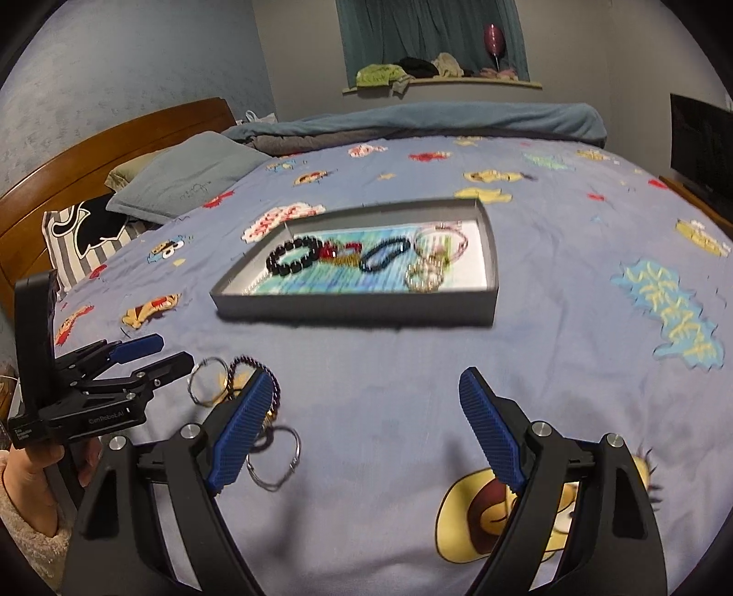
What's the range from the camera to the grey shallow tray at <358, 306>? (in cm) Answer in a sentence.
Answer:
It's about 22.8 centimeters away.
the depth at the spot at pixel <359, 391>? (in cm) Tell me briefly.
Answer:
About 18.4 centimeters from the camera.
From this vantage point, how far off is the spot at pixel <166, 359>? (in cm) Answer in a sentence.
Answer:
It's 17.1 centimeters away.
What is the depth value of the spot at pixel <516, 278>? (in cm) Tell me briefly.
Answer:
24.0 centimeters from the camera.
